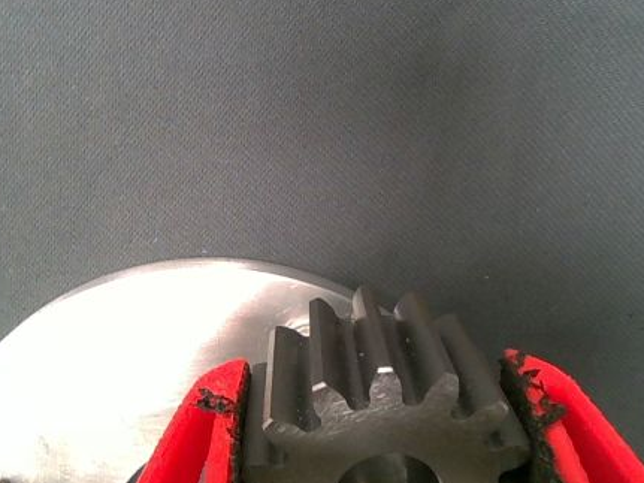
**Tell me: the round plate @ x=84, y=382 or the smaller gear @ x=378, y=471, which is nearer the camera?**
smaller gear

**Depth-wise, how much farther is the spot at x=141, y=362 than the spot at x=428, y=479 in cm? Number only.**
5.1

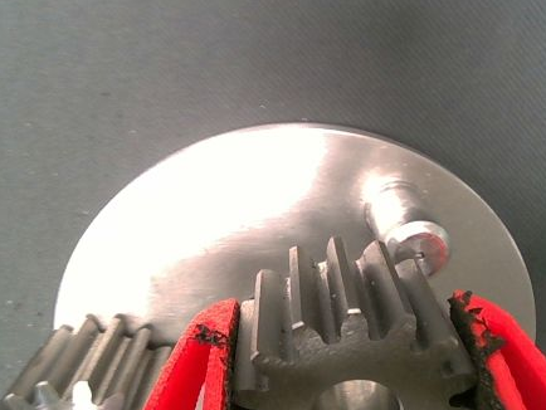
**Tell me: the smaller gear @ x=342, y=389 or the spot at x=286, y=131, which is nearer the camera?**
smaller gear @ x=342, y=389

